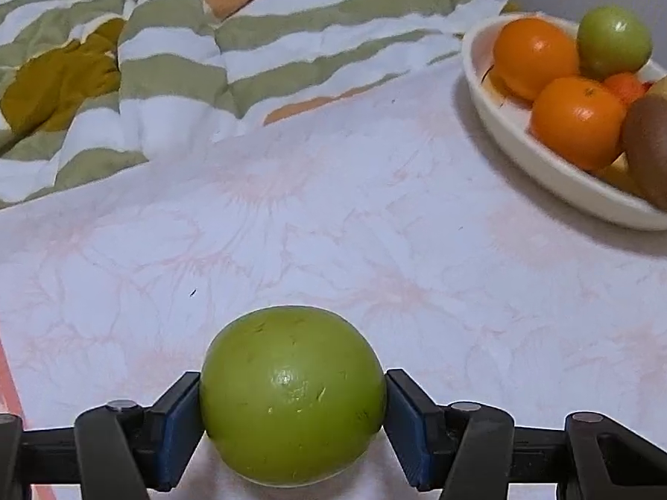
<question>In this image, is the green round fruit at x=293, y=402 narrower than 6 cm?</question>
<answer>yes</answer>
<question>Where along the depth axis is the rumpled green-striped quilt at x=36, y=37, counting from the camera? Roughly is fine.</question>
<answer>Approximately 66 cm.</answer>
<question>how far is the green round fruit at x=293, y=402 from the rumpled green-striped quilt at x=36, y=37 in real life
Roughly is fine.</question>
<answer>Estimated: 73 cm.</answer>
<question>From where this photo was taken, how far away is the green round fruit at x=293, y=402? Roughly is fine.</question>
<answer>Close to 13 cm.</answer>
